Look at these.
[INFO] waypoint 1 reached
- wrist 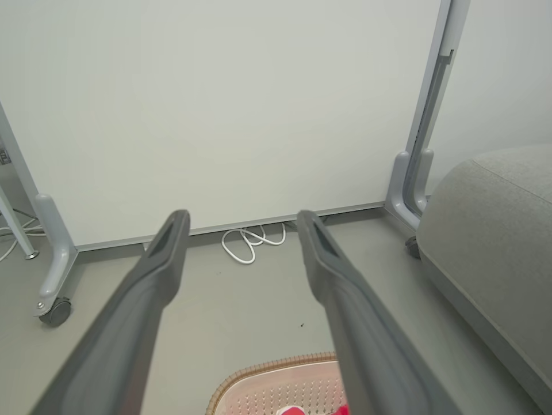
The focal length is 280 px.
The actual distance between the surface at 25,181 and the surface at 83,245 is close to 21.3 cm.
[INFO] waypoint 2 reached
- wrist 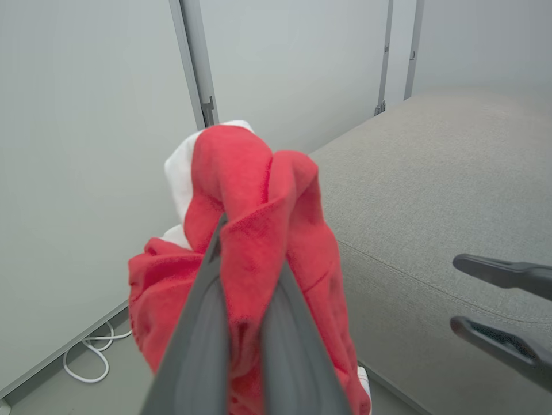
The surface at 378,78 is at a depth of 138.6 cm.
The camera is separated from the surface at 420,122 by 75.8 cm.
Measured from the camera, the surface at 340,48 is 106.7 cm away.
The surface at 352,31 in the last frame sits 109.0 cm from the camera.
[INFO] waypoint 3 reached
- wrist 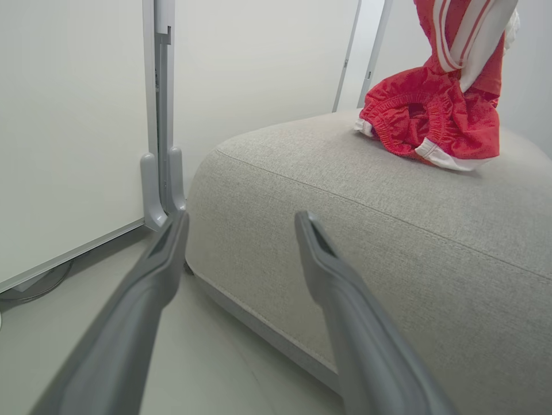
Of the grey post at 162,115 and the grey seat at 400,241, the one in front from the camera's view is the grey seat.
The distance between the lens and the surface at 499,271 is 25.9 cm.
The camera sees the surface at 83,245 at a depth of 54.8 cm.
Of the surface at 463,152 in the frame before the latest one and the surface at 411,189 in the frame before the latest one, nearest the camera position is the surface at 411,189 in the frame before the latest one.
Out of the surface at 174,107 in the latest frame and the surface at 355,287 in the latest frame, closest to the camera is the surface at 355,287 in the latest frame.
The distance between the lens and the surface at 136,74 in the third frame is 51.3 cm.
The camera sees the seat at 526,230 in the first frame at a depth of 43.5 cm.
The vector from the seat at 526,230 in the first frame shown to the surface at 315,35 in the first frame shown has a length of 51.4 cm.
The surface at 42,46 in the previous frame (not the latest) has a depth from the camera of 42.1 cm.
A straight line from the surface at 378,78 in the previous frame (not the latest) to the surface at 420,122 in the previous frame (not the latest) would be 75.6 cm long.
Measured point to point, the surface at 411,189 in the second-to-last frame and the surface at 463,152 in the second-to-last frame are 18.8 cm apart.
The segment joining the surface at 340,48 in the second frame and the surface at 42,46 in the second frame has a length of 96.8 cm.
